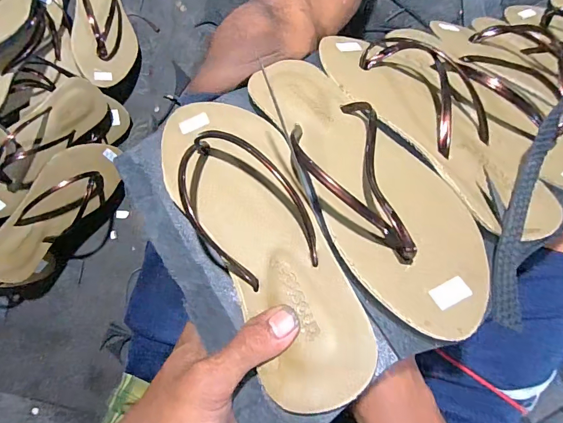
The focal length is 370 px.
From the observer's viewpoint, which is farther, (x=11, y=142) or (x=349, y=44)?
(x=11, y=142)

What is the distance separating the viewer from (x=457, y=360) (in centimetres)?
37.7

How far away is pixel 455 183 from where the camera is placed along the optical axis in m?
0.286

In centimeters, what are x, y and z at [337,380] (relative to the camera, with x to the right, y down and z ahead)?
(2.9, 9.3, 21.6)

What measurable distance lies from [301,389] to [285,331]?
32 mm

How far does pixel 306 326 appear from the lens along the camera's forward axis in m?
0.228

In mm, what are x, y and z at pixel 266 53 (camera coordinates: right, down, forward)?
(-15, -145, 329)

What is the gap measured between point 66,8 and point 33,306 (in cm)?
48.5

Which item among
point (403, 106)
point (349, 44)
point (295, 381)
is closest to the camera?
point (295, 381)

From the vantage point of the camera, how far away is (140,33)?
559mm

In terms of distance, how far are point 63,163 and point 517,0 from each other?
2.302 feet

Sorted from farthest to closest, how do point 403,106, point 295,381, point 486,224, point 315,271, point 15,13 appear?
point 15,13 > point 403,106 > point 486,224 > point 315,271 > point 295,381

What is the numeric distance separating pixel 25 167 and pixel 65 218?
9.0cm

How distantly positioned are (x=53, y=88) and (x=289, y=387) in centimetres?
51.3

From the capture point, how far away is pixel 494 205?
27.4cm

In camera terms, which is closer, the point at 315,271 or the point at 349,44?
the point at 315,271

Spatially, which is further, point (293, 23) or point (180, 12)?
point (180, 12)

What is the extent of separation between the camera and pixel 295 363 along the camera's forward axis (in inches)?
8.77

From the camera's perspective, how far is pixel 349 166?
276 millimetres

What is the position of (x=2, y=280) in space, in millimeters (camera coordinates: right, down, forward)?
(-401, 98, 496)

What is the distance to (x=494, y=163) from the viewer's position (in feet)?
0.969

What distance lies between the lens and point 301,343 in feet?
0.740

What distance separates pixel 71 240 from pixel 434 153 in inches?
20.51
